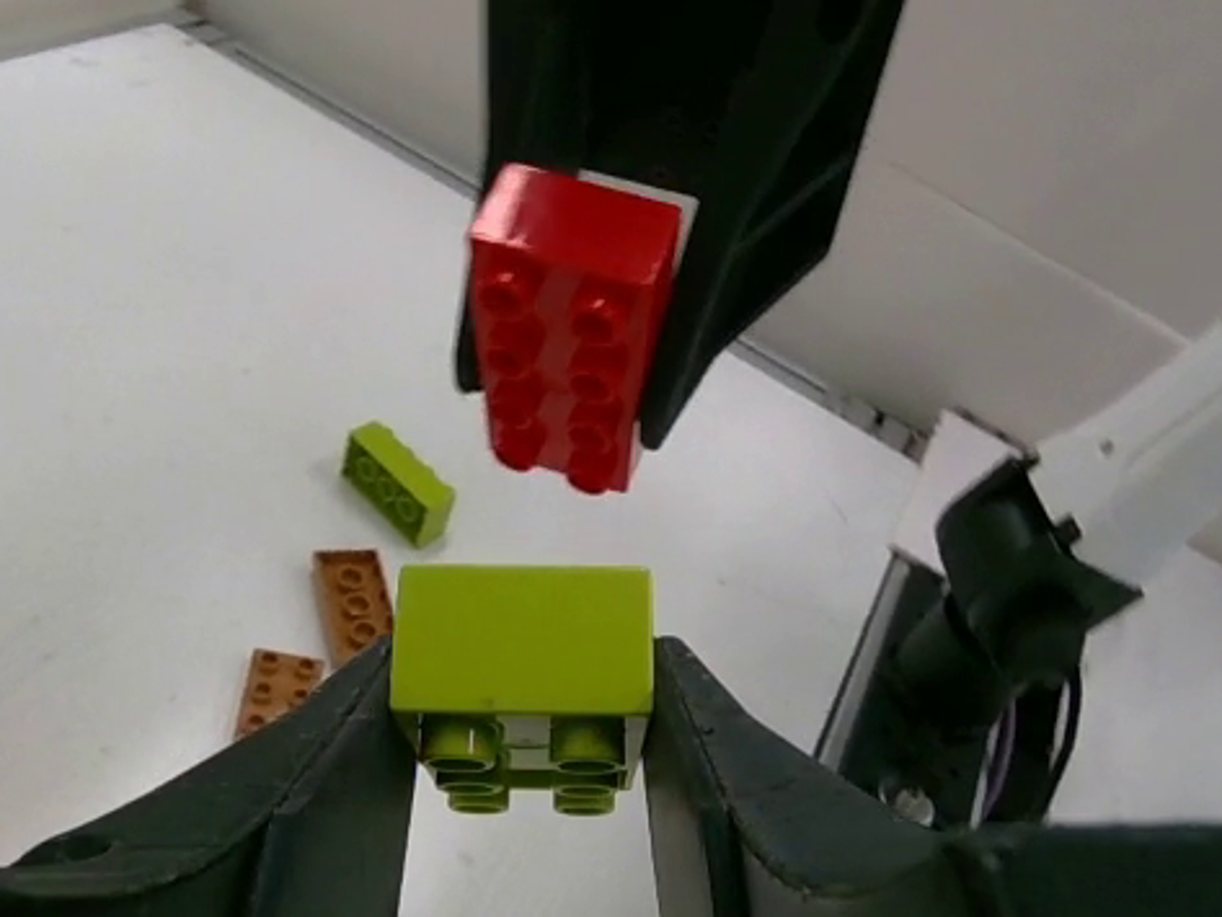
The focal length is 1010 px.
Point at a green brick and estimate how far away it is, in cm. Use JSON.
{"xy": [383, 468], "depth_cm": 52.0}
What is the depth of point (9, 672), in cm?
40.8
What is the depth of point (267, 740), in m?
0.101
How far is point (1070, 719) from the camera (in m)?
0.564
